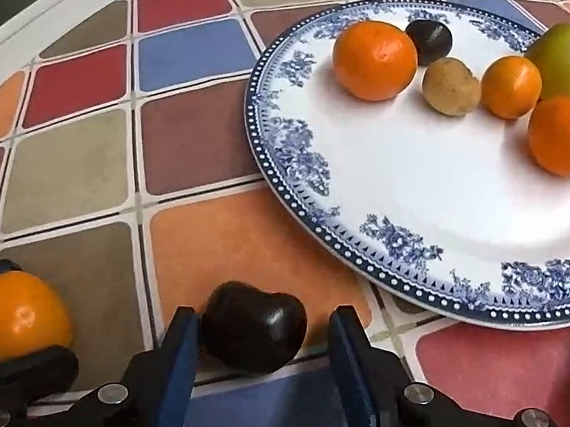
Seen from the camera, the blue-and-white plate seen at <439, 208> lies at a depth of 6 in.
The real width of the dark small fruit seen at <252, 330> is roughly 1 in.
Of the dark small fruit seen at <252, 330> and the green fruit seen at <567, 57>, the one with the larger depth is the green fruit.
From the viewpoint of this photo, the small brown fruit seen at <450, 87> is 6 in away.
